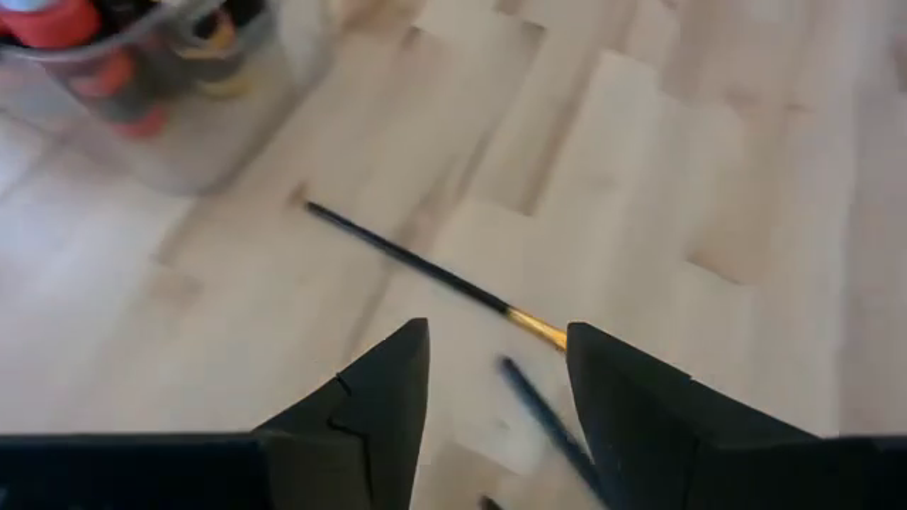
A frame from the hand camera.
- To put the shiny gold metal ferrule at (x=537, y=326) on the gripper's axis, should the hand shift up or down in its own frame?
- Down.
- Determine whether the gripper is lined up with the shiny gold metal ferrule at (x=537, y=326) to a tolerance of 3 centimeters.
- No.
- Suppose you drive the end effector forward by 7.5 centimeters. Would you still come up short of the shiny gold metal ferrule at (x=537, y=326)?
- Yes.
